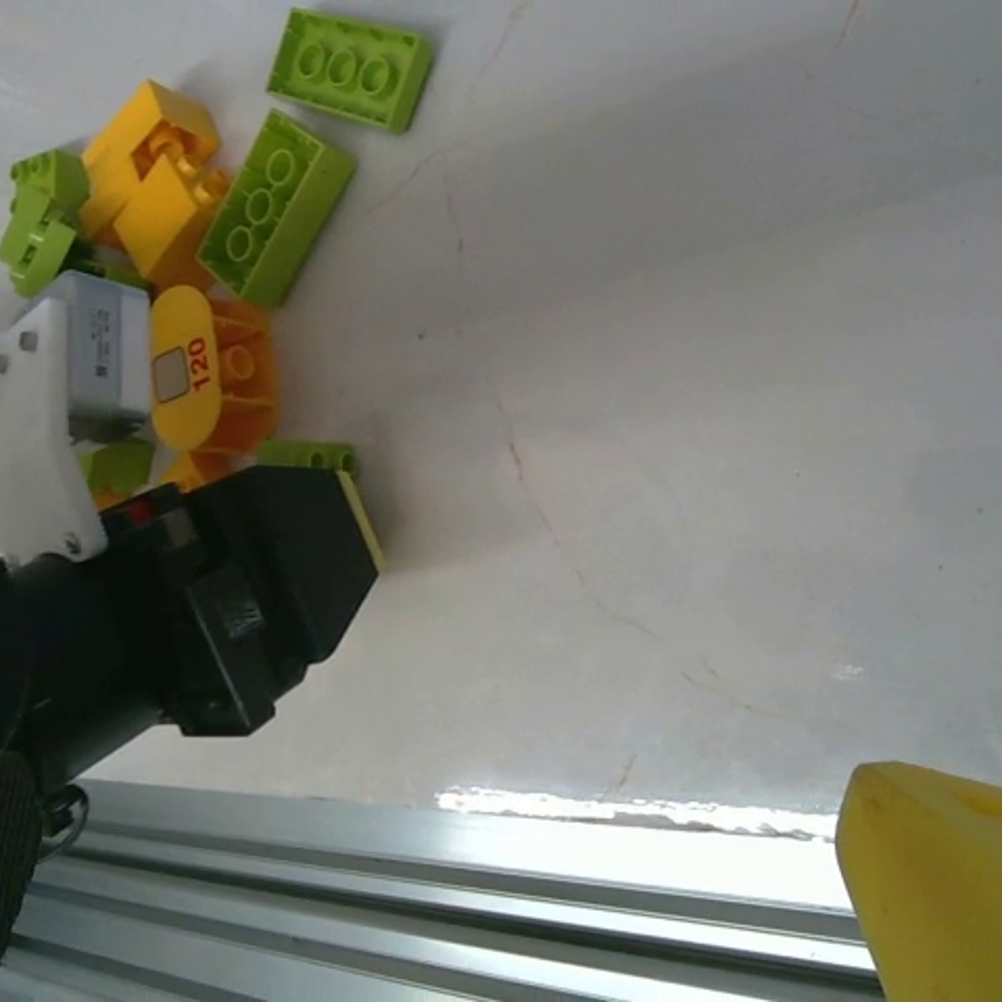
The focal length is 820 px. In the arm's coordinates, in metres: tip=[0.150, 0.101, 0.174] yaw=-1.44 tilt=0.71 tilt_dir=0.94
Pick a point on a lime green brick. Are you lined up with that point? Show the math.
Lime green brick: at (280, 449)
Where the gripper would land, going straight down: (735, 619)
Offset right in the picture ≈ -0.165 m
Offset up in the picture ≈ 0.053 m
Picture right, in the arm's axes = (cos(yaw), sin(yaw)) = (cos(-1.44), sin(-1.44)) = (0.130, -0.991)
Picture up, in the arm's axes = (-sin(yaw), cos(yaw)) = (0.991, 0.130)
Move = offset right * picture right + offset up * picture up = -0.165 * (0.130, -0.991) + 0.053 * (0.991, 0.130) = (0.031, 0.170) m
Goal = tip + move = (0.150, 0.101) + (0.031, 0.170) = (0.181, 0.271) m
Length of the move = sqrt(0.031^2 + 0.170^2) = 0.173 m
Lined up (within 0.02 m)? 0.173 >= 0.02, so no
